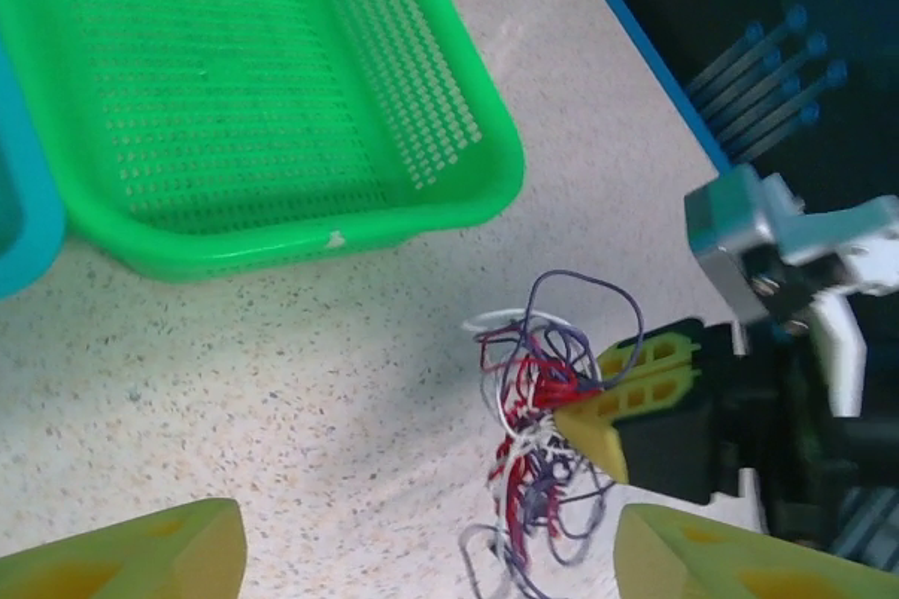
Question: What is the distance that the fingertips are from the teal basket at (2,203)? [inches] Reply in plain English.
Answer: Straight-line range from the fingertips to the teal basket at (2,203): 9.1 in.

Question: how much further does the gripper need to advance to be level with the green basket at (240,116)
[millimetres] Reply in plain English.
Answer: The forward offset of the green basket at (240,116) from the gripper's fingertips along the gripper's pointing direction is 341 mm.

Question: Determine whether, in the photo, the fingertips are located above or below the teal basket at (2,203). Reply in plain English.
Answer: The fingertips appear below the teal basket at (2,203) in the photo.

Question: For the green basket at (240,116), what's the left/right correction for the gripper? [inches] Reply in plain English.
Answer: With respect to the gripper tips, the lateral displacement of the green basket at (240,116) is 5.1 in to the left.

